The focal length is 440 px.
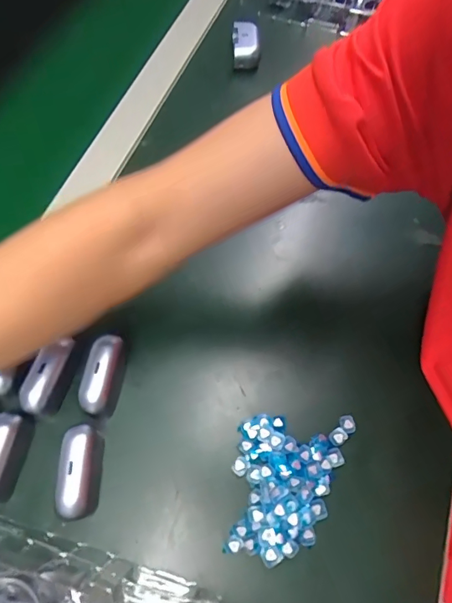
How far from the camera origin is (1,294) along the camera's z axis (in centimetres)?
22.6

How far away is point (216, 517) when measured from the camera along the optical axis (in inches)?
22.08

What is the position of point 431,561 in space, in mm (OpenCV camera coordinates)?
(136, 171, 287)

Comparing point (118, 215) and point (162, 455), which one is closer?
point (118, 215)

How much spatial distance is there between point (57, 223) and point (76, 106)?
0.933 meters

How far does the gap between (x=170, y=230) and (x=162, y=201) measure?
17 millimetres

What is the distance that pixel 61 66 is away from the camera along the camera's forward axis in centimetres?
86.1

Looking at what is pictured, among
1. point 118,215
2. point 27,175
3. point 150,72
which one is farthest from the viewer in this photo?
point 27,175

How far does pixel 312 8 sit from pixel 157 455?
596 mm

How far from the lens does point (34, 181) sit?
1.001m

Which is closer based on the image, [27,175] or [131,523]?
[131,523]

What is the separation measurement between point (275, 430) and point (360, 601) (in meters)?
0.115

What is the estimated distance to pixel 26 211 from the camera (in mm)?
1059

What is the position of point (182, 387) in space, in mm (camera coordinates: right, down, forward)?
(-58, 116, 585)

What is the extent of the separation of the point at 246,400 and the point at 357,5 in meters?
0.527

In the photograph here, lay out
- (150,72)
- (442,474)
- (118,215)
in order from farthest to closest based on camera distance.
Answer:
(150,72) → (442,474) → (118,215)

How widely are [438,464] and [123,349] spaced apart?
246 millimetres

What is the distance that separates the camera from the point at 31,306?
0.774 ft

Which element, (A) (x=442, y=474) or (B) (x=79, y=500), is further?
(A) (x=442, y=474)

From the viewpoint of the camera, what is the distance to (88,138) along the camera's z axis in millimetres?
1175

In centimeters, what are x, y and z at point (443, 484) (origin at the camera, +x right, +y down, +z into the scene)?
(15.4, 12.9, 30.8)

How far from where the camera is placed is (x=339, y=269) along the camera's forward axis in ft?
1.357

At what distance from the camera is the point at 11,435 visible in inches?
11.64
